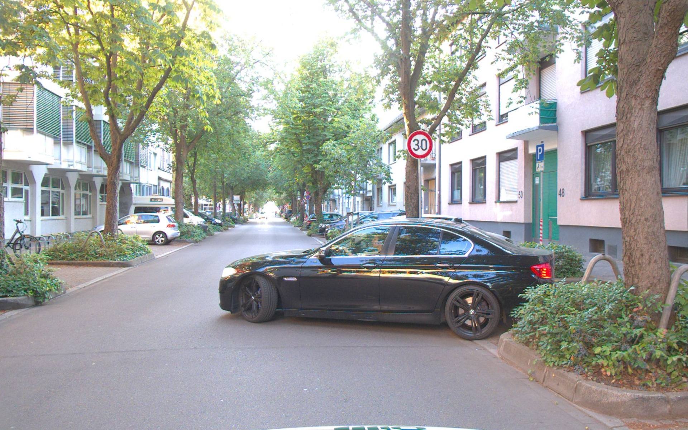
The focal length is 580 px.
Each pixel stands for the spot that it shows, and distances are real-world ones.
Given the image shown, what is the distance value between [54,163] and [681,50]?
84.7ft

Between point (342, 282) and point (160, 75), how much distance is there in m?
15.0

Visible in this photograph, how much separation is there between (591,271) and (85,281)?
1130cm

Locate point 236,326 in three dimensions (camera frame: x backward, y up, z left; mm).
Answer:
(-7779, -1468, 1520)

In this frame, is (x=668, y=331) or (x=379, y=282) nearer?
(x=668, y=331)

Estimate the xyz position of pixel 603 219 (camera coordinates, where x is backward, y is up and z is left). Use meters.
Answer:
(-16.11, -0.21, -7.08)

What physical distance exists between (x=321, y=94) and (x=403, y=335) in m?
29.8

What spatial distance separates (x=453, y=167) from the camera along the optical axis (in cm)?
2993

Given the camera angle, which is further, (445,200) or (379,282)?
(445,200)

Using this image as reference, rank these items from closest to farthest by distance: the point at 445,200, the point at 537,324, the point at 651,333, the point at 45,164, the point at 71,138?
the point at 651,333, the point at 537,324, the point at 45,164, the point at 71,138, the point at 445,200

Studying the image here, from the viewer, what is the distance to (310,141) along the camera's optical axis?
3654cm

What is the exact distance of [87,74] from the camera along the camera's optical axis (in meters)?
17.8

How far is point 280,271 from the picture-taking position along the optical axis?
7.89m

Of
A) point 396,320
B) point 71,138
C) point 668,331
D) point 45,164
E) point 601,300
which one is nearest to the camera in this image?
point 668,331

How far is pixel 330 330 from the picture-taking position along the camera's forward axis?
765 centimetres

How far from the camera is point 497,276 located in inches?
286

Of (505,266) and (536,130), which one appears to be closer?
(505,266)

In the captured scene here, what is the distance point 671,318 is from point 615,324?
0.45 m

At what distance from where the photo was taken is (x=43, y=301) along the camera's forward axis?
1002cm

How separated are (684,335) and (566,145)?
14149 mm

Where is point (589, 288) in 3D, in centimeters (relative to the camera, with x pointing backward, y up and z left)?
(-590, -75, -245)

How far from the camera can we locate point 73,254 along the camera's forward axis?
1687 centimetres

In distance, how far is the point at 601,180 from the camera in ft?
56.5
